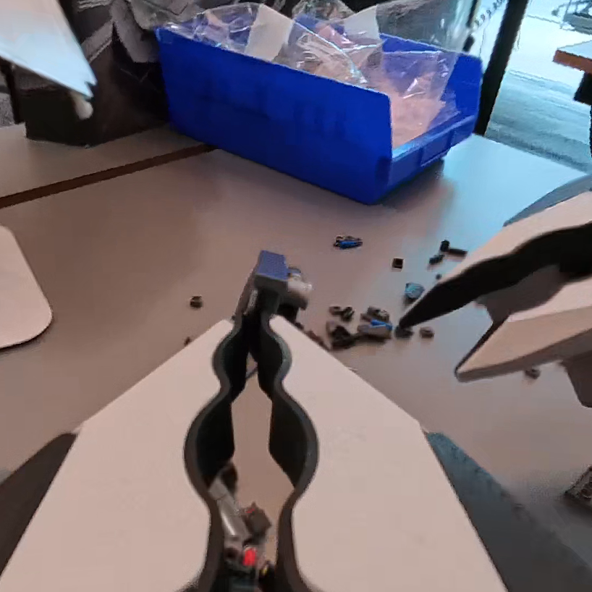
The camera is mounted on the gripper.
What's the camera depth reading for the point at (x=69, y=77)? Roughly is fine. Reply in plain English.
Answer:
That's 14 inches.
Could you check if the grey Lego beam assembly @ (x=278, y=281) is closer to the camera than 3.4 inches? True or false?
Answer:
false
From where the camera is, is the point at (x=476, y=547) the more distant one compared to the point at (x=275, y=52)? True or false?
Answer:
false
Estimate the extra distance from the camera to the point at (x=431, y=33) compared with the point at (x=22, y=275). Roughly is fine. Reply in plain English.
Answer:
Something like 11 inches.
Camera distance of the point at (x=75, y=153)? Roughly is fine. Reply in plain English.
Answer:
The point at (x=75, y=153) sits about 24 inches away.
